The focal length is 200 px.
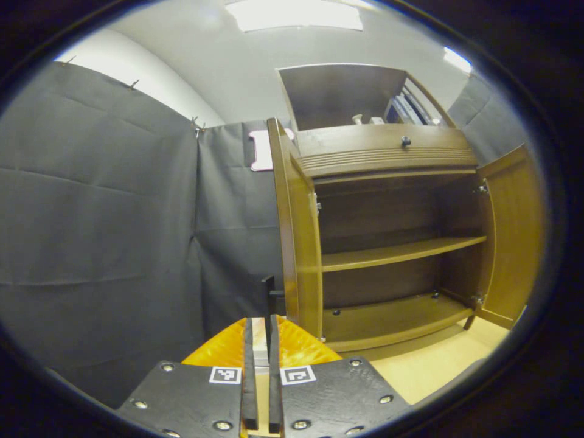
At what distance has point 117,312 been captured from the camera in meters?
0.47

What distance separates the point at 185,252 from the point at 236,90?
2789 millimetres

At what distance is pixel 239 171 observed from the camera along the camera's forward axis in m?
1.26

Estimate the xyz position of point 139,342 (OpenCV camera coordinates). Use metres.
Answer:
(-0.662, 0.662, 0.502)

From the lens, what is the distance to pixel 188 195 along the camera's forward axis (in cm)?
113.0

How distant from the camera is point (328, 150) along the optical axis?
517mm

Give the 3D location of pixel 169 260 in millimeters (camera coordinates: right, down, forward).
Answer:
(-643, 256, 862)

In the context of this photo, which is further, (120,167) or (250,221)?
(250,221)

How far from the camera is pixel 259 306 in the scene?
1111mm

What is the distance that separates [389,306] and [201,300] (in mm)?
1063

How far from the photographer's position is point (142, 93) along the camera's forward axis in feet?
2.37

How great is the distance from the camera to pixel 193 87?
6.437 feet

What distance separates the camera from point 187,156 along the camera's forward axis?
1.18 metres

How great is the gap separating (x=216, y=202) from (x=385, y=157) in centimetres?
103.6

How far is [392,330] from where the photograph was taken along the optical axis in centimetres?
47.5

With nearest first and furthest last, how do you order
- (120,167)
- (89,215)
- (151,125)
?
(89,215), (120,167), (151,125)

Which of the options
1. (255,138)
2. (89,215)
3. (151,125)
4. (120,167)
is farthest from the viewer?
(255,138)

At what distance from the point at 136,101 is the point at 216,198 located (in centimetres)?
95.5

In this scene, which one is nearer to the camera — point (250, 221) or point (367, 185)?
point (367, 185)

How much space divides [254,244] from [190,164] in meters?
0.80

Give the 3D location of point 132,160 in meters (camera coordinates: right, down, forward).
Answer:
(-0.802, -0.356, 0.709)

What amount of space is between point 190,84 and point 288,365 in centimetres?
326.1

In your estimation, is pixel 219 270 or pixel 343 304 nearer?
pixel 343 304
